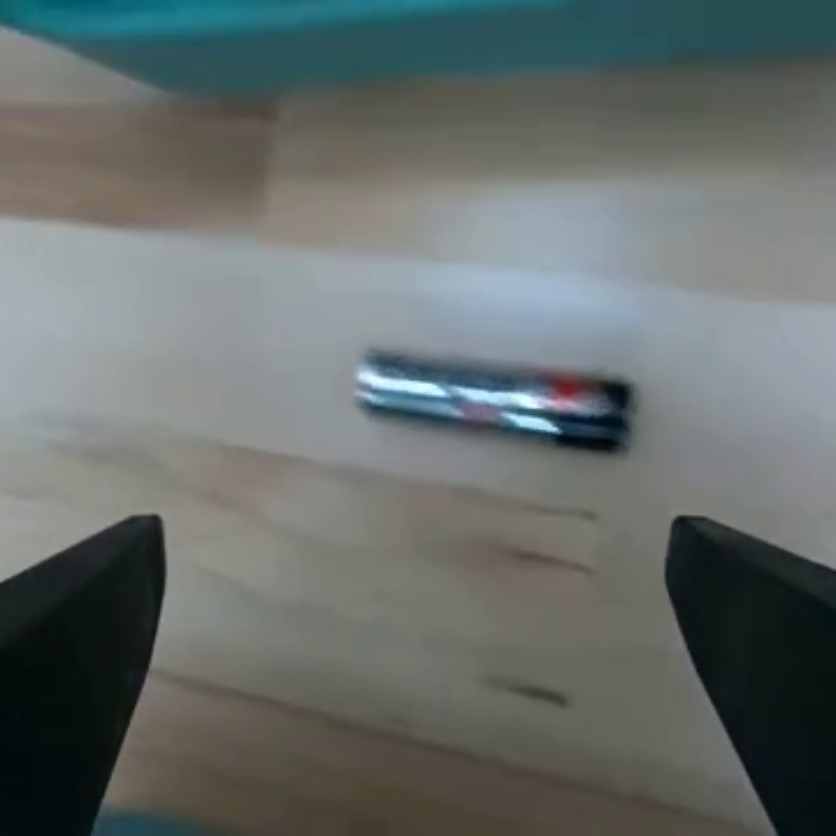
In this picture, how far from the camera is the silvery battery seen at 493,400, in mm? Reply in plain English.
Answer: 147 millimeters from the camera.
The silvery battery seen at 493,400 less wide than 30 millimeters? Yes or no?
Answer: yes
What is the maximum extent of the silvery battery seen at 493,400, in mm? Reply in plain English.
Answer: My estimate is 54 millimeters.
